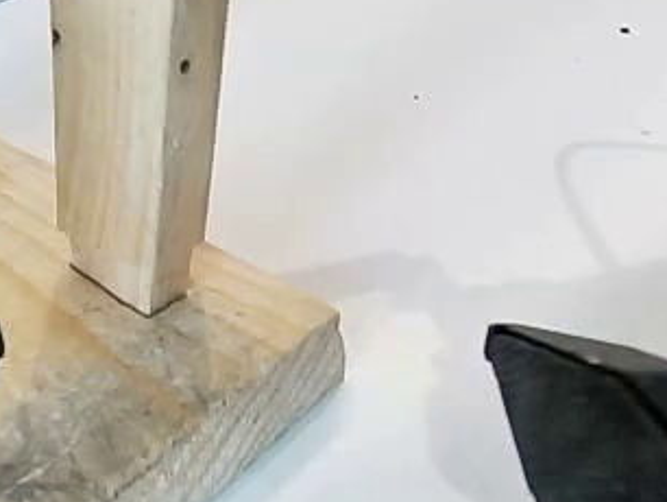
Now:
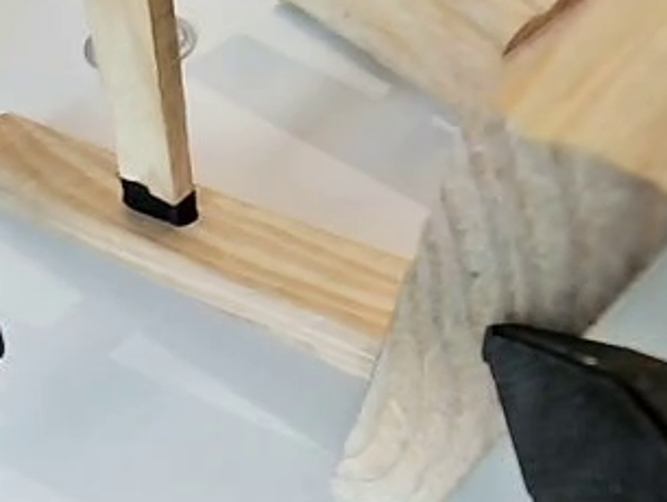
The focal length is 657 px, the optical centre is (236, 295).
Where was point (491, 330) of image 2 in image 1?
on the gripper
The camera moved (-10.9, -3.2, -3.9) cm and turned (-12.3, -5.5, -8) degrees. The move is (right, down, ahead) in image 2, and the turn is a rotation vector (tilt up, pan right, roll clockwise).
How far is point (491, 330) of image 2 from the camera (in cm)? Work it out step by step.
Same point in image 1: it moves with the camera, so can't triangulate
Depth ≈ 9.3 cm
